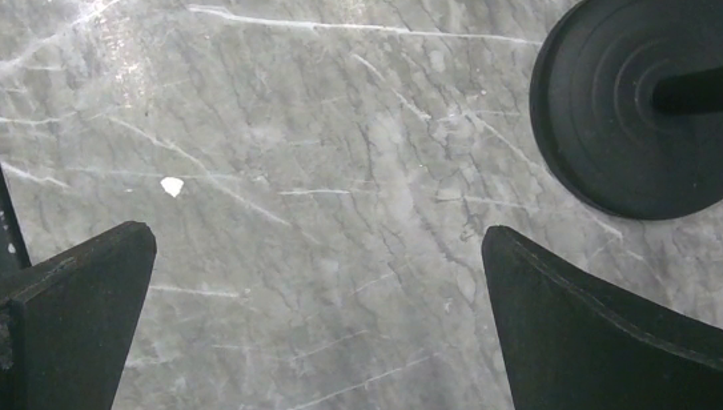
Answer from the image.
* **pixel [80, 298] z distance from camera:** 11.0 centimeters
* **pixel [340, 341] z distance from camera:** 27.2 centimeters
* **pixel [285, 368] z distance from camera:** 27.1 centimeters
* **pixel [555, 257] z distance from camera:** 11.9 centimeters
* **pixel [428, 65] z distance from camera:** 26.3 centimeters
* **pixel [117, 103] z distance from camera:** 25.5 centimeters
